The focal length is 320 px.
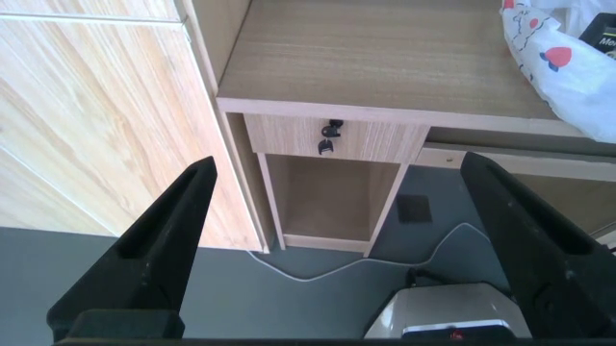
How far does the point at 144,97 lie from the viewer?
46.2 cm

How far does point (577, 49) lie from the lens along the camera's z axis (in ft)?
1.187

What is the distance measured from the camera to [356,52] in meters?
0.507

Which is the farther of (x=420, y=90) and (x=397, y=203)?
(x=397, y=203)

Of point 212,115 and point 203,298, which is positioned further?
point 203,298

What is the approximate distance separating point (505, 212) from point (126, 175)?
708 millimetres

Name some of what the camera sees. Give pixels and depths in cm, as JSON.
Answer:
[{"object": "bag", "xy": [559, 54], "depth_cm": 36.9}, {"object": "key", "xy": [329, 132], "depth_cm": 48.0}]

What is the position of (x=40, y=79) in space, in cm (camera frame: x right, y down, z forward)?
(-38.1, -14.3, 45.1)

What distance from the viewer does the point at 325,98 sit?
17.65 inches

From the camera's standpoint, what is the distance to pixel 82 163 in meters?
0.636

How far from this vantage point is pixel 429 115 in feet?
1.451

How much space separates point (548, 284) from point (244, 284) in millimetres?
1012

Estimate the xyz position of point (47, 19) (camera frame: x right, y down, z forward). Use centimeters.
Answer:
(-30.4, -18.7, 37.1)

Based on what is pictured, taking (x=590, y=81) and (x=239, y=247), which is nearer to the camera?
(x=590, y=81)

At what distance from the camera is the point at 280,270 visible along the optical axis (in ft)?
3.398

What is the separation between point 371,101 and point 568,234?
379 mm

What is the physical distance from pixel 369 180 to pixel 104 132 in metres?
0.740

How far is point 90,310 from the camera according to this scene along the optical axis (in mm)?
68
